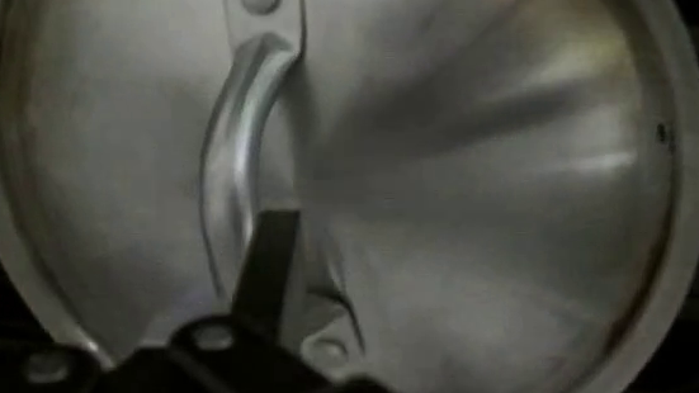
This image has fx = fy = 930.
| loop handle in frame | yep |
